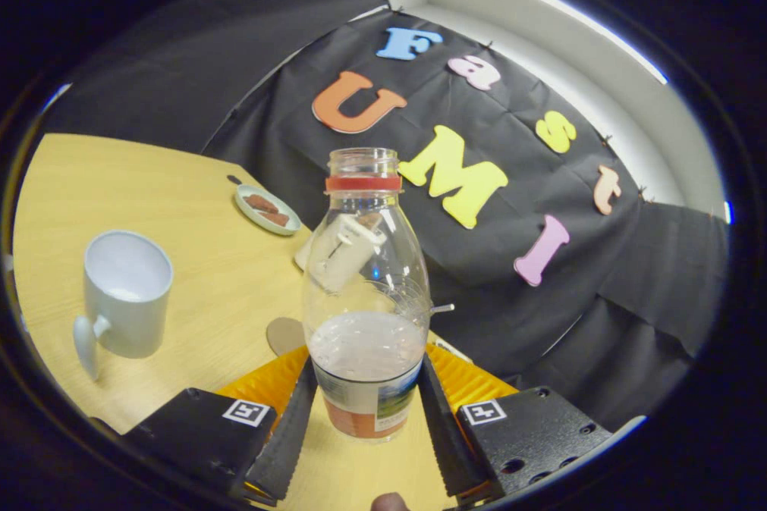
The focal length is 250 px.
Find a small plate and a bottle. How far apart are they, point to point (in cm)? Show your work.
Small plate: pixel (253, 192), depth ≈ 62.0 cm
Bottle: pixel (367, 285), depth ≈ 9.5 cm
Gap in the image plane ≈ 37.4 cm
Depth gap = 62.0 - 9.5 = 52.5 cm
Total distance = √(gap in the image plane² + depth gap²) = √(37.4² + 52.5²) = 64.5 cm
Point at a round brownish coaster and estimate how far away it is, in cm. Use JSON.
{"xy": [283, 328], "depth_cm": 31.3}
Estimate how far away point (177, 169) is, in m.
0.490
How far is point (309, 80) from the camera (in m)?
0.793
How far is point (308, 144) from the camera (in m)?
0.811
